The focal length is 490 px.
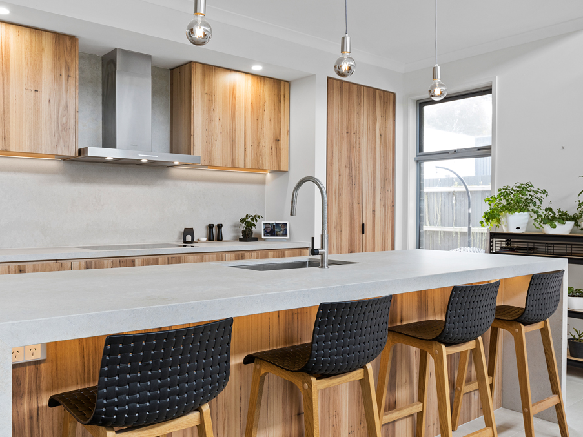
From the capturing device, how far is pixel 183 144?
4284 mm

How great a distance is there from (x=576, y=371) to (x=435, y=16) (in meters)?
3.01

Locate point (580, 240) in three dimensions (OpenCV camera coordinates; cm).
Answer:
(217, 17, 391)

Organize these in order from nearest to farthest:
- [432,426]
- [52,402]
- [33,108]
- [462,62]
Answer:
1. [52,402]
2. [432,426]
3. [33,108]
4. [462,62]

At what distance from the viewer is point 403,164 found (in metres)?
5.58

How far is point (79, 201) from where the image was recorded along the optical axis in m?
3.94

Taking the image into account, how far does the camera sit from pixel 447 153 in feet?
17.2

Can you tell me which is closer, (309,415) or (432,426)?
(309,415)

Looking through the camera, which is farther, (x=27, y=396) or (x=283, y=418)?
(x=283, y=418)

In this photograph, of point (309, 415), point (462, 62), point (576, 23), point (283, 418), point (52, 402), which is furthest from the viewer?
point (462, 62)

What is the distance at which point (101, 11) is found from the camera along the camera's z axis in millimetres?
3323

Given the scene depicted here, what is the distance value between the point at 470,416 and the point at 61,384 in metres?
2.39

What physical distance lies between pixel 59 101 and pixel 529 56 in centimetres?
392

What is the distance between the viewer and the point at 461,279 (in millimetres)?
2333

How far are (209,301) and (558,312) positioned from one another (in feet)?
8.13

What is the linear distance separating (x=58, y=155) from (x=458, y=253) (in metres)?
2.87

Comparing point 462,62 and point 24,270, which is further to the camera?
point 462,62

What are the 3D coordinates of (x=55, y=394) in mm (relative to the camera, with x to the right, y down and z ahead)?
(-738, 551, 1492)

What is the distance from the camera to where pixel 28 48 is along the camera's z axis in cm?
332

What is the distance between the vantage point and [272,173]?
5.09m

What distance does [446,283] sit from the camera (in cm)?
227

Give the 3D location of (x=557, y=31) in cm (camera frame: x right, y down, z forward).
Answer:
(220, -155, 432)

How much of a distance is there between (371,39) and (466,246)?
223cm
